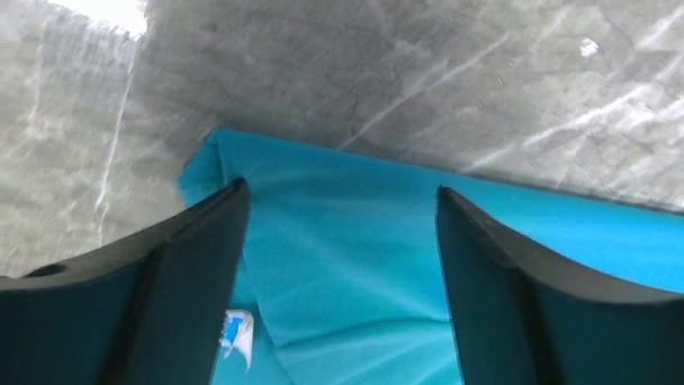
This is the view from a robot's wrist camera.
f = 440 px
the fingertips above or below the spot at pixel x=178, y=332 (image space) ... above
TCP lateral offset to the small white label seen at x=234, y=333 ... 4.8 centimeters to the left
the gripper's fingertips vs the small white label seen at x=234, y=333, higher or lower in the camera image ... higher
